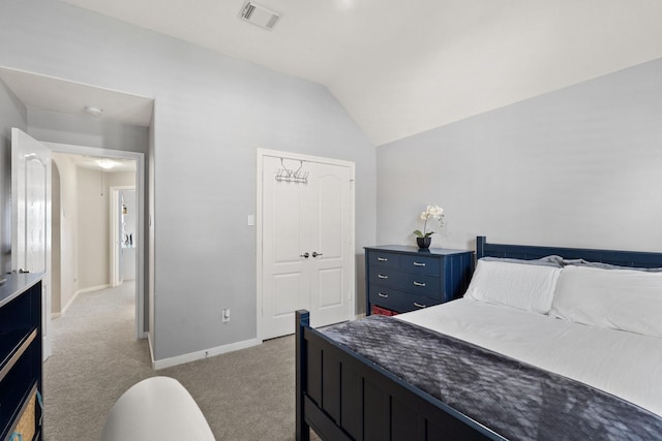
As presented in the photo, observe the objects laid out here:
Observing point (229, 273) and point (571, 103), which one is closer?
point (571, 103)

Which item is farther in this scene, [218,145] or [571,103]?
[218,145]

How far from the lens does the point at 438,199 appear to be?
11.9 feet

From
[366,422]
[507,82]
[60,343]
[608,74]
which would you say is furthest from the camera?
[60,343]

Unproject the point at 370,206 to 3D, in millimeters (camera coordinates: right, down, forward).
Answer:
(554, -201, 4387)

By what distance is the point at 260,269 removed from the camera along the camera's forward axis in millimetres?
3404

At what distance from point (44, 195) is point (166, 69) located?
1.64 meters

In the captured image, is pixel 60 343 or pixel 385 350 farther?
pixel 60 343

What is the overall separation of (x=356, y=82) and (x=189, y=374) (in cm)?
341

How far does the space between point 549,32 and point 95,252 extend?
739 cm

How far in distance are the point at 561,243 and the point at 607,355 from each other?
1.30 metres

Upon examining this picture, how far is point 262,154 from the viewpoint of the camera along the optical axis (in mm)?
3406

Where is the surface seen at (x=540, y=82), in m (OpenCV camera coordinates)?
(1.78, -1.18, 2.68)

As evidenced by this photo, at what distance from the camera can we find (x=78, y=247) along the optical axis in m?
5.68

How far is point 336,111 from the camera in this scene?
13.2ft

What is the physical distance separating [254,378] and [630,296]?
2688mm

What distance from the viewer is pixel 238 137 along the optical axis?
3.27 metres

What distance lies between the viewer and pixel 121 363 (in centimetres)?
293

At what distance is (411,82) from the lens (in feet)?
10.9

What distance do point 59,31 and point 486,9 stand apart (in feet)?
10.7

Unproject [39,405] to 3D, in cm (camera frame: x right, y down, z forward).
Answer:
(-165, 105, 179)

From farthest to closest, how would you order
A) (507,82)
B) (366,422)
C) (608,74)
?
1. (507,82)
2. (608,74)
3. (366,422)

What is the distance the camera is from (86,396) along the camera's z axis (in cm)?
237
